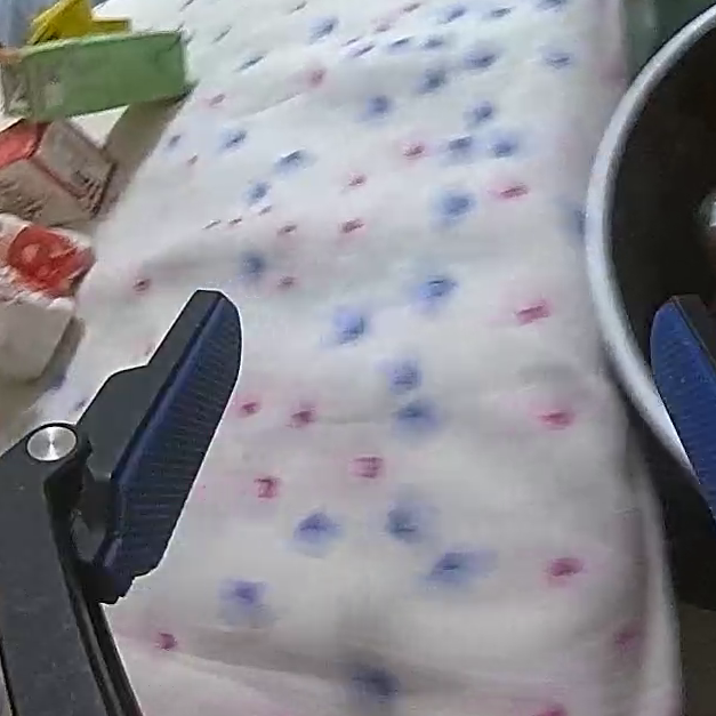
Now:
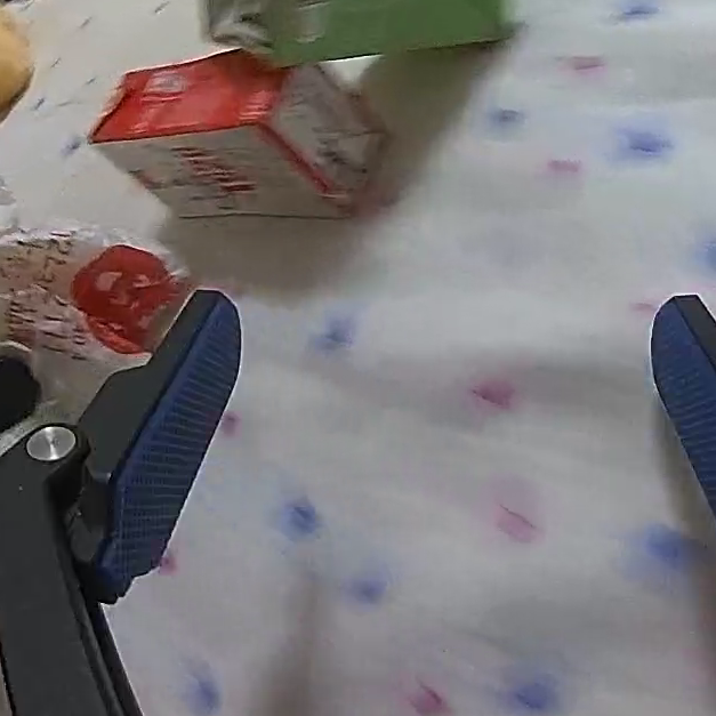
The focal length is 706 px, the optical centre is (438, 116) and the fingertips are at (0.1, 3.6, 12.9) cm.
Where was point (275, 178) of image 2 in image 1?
[51, 197]
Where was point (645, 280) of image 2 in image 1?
[216, 213]
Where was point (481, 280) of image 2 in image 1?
[148, 230]
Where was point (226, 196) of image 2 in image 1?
[30, 216]
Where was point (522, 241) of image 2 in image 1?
[169, 205]
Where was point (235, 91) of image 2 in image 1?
[19, 142]
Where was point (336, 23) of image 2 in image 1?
[69, 93]
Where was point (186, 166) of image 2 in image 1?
[3, 198]
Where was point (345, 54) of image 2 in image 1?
[79, 112]
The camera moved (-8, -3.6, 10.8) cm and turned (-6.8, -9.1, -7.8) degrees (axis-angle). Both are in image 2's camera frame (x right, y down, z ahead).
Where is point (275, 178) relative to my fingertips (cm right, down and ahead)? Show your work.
Match in image 1: (51, 197)
Lens distortion: large, but it has little effect on this depth
With the camera's turn undone = (51, 197) rotated by (6.8, 9.1, 7.8) degrees = (185, 68)
Shift in y = 68 − 178 = -110 px
Pixels from centre = 68 − 116 = -48 px
Depth = (focal length × move down − pixels from centre × move ahead) / shift = (706 × (-3.6) − (-48) × 10.8) / (-110) = (-2541.6 − (-518.4)) / (-110) = -2023.2 / (-110) = 18.4 cm
Right of the camera = (x − centre x) × depth / focal length = (275 − 438) × 18.4 / 706 = -4.2 cm
Down from the camera = (y − centre y) × depth / focal length = (178 − 116) × 18.4 / 706 = 1.6 cm
From the fingertips = (right, down, depth) − fingertips = (-4.2, 1.6, 18.4) − (0.1, 3.6, 12.9) = (-4.3, -2.0, 5.5) cm
If I closed now, would that point be between the fingertips? no
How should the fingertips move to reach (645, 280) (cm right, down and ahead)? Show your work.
Match in image 1: (216, 213)
Lens distortion: too large to triangulate
Depth by eye ≈ 13.4 cm
Right of the camera ≈ 4.1 cm
Down from the camera ≈ 3.3 cm
From the fingertips = (right, down, depth) − fingertips = (4.1, 3.3, 13.4) − (0.1, 3.6, 12.9) = (4.0, -0.3, 0.5) cm
If I closed now, would that point be between the fingertips? maybe
